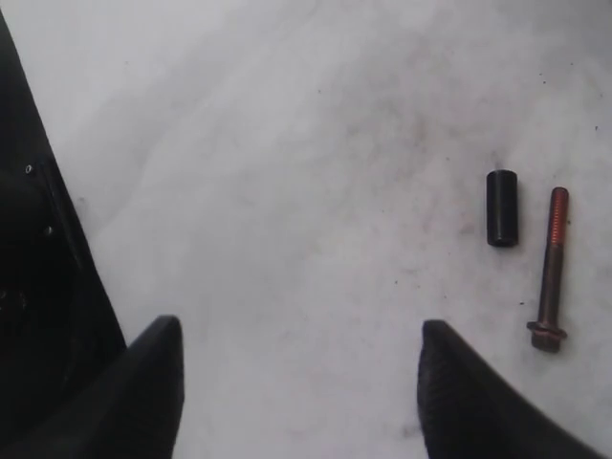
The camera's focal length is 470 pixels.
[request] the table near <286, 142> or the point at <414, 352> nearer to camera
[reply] The point at <414, 352>
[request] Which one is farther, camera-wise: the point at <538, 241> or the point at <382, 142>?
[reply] The point at <382, 142>
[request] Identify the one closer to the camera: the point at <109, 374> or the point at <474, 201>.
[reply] The point at <109, 374>
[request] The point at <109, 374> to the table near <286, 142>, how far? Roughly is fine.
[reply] Roughly 25 cm
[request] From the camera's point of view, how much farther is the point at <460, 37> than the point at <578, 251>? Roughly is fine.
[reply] Roughly 5 cm
